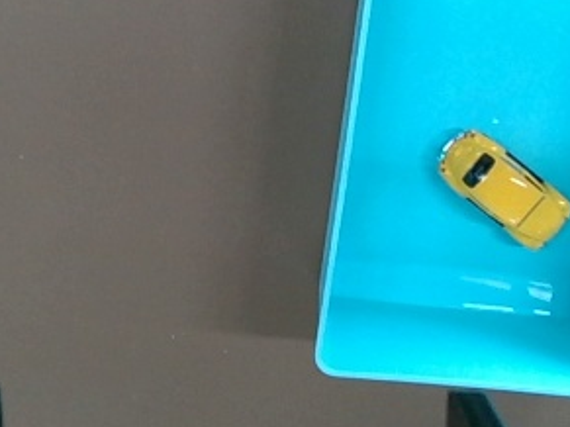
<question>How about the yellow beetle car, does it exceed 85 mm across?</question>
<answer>no</answer>
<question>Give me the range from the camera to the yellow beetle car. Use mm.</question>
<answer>534 mm, roughly.</answer>
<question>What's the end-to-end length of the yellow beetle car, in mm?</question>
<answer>I'd say 102 mm.</answer>
